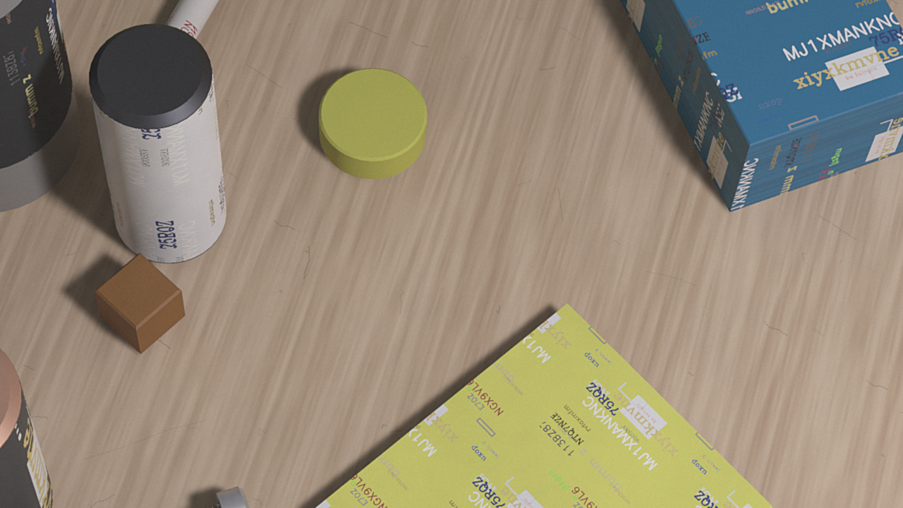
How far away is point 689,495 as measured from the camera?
3.450 ft

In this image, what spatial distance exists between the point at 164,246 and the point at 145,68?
116 mm

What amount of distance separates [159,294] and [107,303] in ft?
0.08

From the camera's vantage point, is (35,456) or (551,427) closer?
(35,456)

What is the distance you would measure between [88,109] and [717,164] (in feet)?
1.01

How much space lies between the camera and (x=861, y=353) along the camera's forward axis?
3.618 ft

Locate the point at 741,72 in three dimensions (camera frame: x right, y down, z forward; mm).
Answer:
(136, -85, 1095)

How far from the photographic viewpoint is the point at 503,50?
1173 mm

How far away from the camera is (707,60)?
109.7cm

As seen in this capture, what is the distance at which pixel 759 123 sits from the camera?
108.2 cm

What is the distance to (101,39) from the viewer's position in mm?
1167

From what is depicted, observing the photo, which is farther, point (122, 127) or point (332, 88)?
point (332, 88)

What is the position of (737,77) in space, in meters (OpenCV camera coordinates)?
(0.134, -0.082, 1.093)

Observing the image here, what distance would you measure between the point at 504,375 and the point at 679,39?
18.5cm

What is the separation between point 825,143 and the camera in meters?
1.11

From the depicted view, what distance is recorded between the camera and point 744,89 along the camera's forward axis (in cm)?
109.0

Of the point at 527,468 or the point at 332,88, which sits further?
the point at 332,88
